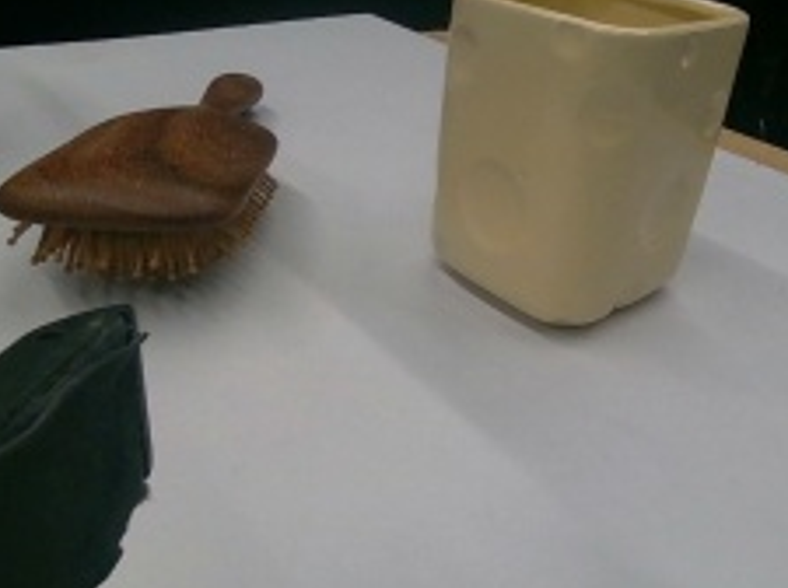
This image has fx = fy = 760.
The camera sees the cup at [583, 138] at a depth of 23.2 cm.
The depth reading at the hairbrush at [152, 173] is 25.0 cm.
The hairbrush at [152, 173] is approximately 9.7 cm in width.
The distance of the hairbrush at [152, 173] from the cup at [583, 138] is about 14.0 cm.
